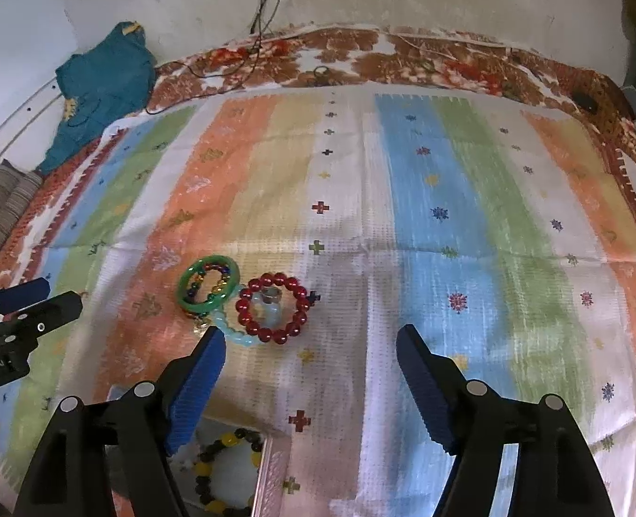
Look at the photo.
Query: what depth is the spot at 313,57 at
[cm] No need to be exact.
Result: Around 62 centimeters
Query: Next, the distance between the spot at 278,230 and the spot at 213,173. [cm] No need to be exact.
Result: Around 17 centimeters
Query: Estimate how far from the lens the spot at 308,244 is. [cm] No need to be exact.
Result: Around 31 centimeters
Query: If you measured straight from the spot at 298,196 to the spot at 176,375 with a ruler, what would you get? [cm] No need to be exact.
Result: Around 30 centimeters
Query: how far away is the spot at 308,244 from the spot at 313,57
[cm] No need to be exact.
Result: Around 60 centimeters
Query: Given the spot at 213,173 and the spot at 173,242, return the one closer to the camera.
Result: The spot at 173,242
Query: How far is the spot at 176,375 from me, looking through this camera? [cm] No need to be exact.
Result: Around 8 centimeters
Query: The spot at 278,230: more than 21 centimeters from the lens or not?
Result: Yep
